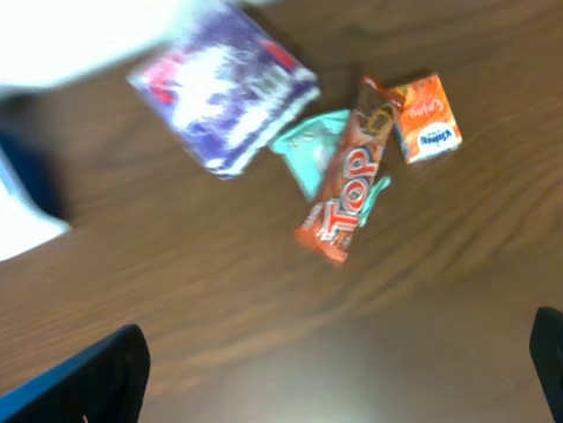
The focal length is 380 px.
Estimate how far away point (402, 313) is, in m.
0.364
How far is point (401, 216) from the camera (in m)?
0.379
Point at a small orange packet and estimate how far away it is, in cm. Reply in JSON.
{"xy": [429, 134], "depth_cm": 36.0}
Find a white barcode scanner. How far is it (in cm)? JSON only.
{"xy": [7, 200], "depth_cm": 32.9}
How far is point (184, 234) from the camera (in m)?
0.385
